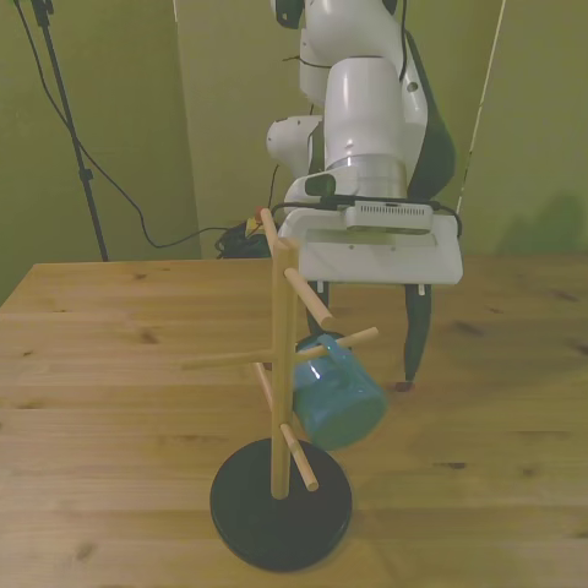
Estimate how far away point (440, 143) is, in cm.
57.1
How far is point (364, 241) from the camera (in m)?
0.496
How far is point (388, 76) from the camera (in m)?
0.507
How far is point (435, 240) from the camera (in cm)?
50.8
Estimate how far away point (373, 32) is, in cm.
63.7
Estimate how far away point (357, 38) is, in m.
0.645
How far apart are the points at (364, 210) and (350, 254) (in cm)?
4.7
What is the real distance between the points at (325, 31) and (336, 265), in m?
0.371
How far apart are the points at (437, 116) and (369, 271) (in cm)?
25.2
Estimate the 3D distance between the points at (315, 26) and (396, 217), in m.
0.336
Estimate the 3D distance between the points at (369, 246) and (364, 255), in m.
0.011
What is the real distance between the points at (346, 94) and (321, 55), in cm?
23.0
